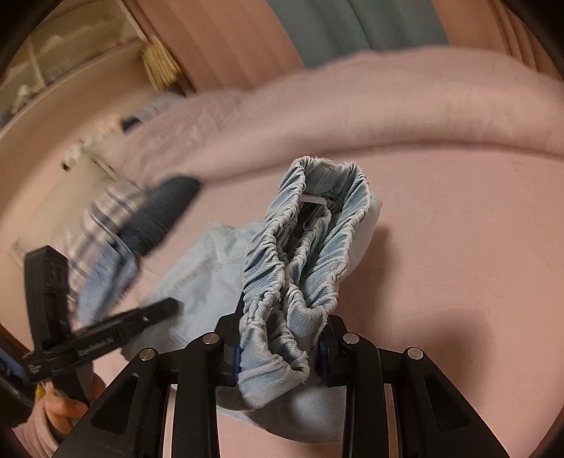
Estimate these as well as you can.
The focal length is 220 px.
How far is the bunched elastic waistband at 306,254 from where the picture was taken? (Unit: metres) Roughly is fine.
0.11
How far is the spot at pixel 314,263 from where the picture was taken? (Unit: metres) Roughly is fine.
0.11
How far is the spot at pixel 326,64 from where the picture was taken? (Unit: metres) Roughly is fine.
0.89
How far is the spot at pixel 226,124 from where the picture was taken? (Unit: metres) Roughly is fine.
0.91
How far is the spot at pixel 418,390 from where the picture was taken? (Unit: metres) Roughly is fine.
0.05
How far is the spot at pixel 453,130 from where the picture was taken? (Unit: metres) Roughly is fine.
0.21
